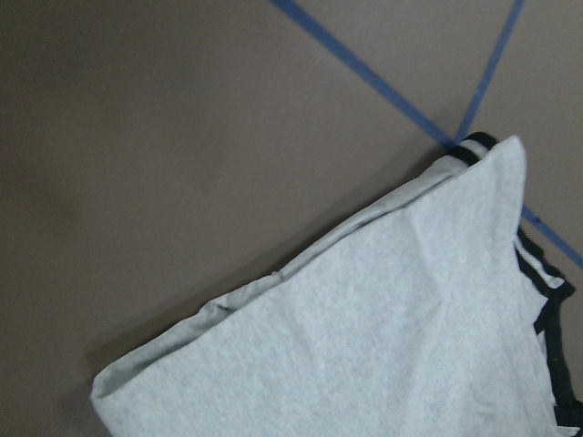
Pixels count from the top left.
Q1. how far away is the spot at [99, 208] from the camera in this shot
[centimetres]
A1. Approximately 23.6 centimetres.

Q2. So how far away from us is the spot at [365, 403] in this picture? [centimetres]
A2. Its depth is about 30.9 centimetres.

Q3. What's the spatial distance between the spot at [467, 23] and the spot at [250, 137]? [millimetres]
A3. Close to 227 millimetres.

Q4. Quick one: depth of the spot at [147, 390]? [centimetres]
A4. Approximately 24.8 centimetres.

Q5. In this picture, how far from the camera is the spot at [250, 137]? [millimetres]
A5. Around 274 millimetres.

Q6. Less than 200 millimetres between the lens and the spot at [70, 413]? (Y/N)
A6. N

